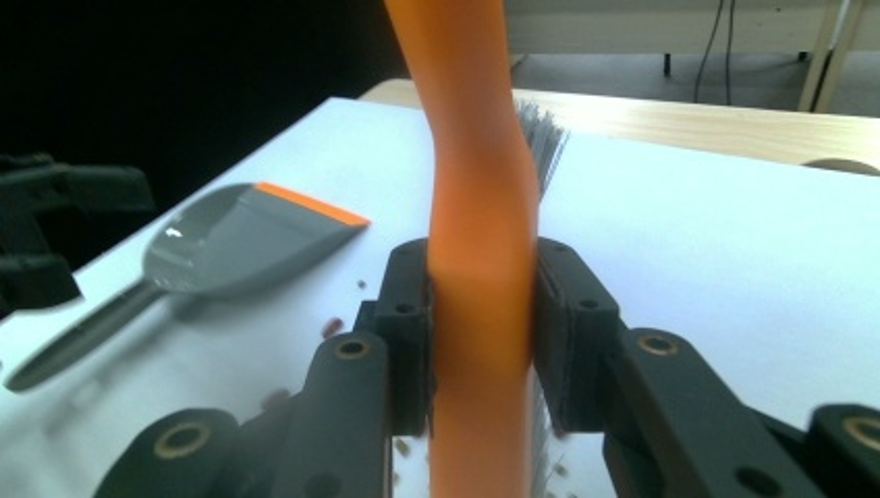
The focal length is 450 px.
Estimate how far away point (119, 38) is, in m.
0.739
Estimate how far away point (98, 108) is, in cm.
73.3
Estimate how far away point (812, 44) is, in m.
1.105
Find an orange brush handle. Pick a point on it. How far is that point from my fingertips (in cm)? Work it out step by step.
Where the fingertips would meet: at (474, 274), depth ≈ 11.2 cm
Orange brush handle: at (468, 191), depth ≈ 8.7 cm
Forward = object depth − fingertip depth = 8.7 − 11.2 = -2.5 cm
Right of the fingertips ≈ -0.3 cm
Down from the fingertips ≈ -1.7 cm
Total distance = √(forward² + right² + down²) = √((-2.5)² + (-0.3)² + (-1.7)²) = 3.0 cm
